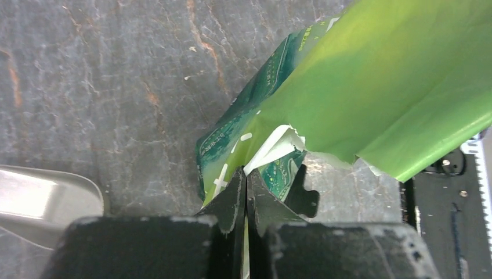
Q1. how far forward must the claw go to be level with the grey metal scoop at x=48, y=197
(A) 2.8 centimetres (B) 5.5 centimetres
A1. B

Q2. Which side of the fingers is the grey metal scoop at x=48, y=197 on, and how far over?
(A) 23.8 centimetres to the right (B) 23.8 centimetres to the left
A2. B

